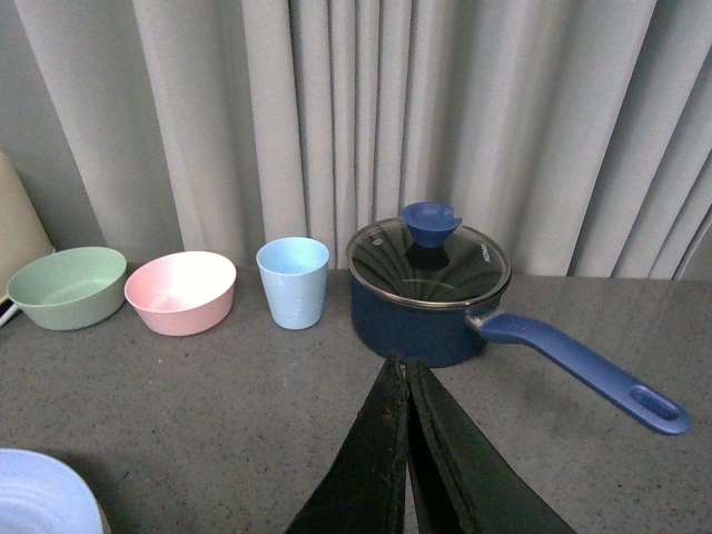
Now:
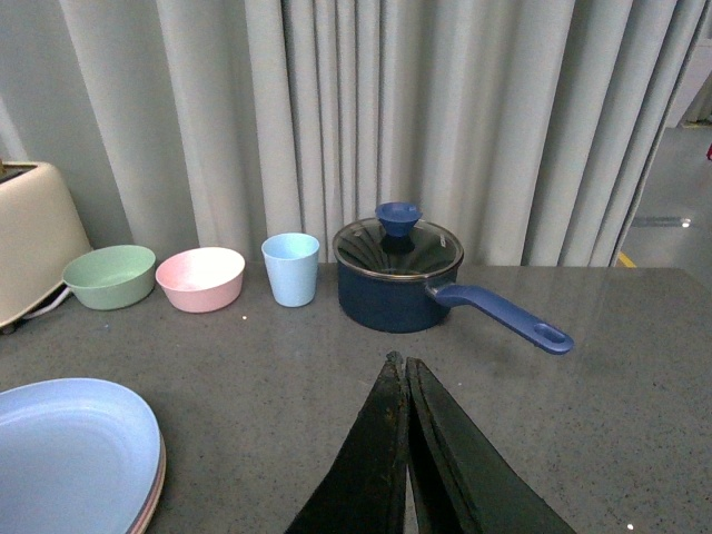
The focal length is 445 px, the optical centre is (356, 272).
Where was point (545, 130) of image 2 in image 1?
[615, 114]
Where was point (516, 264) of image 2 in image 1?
[562, 274]
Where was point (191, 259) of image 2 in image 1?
[171, 267]
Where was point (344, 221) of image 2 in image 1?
[358, 221]
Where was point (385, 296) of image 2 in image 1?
[413, 325]
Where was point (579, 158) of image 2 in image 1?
[653, 150]
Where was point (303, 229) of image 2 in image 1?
[307, 230]
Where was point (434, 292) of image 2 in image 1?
[477, 322]
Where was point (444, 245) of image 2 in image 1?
[487, 259]
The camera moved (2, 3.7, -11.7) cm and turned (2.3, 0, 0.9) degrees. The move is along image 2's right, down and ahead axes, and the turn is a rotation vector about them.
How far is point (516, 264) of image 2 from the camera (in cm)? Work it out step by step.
Same point in image 1: (562, 274)
Lens distortion: small
With the camera's turn undone = (562, 274) rotated by (-2.3, 0, -0.9) degrees = (562, 289)
Shift in x = 562 - 516 = 46 px
Pixels from centre = 562 - 356 = 206 px
Depth = (focal length * move right - pixels from centre * move ahead) / shift = (445 * 2 - 206 * (-11.7)) / 46 = (890 - (-2410.2)) / 46 = 3300.2 / 46 = 71.7 cm
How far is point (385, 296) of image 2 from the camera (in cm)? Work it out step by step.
Same point in image 1: (413, 325)
Lens distortion: small
With the camera's turn undone = (413, 325) rotated by (-2.3, 0, -0.9) degrees = (414, 342)
Shift in y = 342 - 296 = 46 px
Pixels from centre = 342 - 272 = 70 px
Depth = (focal length * move down - pixels from centre * move ahead) / shift = (445 * 3.7 - 70 * (-11.7)) / 46 = (1646.5 - (-819)) / 46 = 2465.5 / 46 = 53.6 cm
